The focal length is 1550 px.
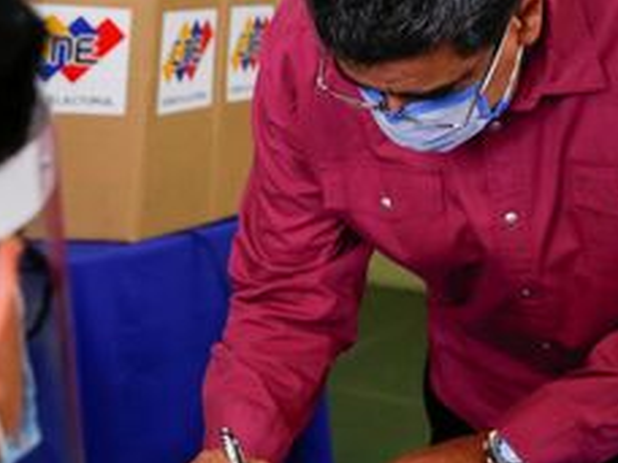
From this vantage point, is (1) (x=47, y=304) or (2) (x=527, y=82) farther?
(2) (x=527, y=82)

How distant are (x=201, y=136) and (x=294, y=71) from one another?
103cm

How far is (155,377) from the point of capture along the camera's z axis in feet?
8.25

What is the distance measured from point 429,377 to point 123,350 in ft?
2.11

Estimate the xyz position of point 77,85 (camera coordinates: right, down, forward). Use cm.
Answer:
(-35, -22, 235)

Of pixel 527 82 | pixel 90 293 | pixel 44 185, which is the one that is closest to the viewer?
pixel 44 185

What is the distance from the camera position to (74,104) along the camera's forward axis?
238 centimetres

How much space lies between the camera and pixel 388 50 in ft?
4.31

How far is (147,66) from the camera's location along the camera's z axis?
2.38 metres

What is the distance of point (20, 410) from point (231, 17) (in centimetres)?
185

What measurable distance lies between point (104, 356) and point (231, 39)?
0.58m

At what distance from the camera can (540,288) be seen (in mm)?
1682

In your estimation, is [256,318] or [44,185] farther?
[256,318]

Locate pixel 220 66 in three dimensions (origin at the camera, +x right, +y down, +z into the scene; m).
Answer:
(-0.15, -0.28, 2.62)

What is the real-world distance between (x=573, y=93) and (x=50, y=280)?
853 mm

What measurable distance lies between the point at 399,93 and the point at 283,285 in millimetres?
347

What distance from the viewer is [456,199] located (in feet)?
5.39

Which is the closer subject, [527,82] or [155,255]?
[527,82]

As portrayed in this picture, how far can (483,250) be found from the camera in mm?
1664

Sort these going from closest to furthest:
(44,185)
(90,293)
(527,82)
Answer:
(44,185) < (527,82) < (90,293)

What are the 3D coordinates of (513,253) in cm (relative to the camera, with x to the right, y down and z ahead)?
(22, 2, 165)

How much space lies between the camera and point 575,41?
1542 millimetres

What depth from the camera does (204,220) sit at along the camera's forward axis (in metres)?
2.72
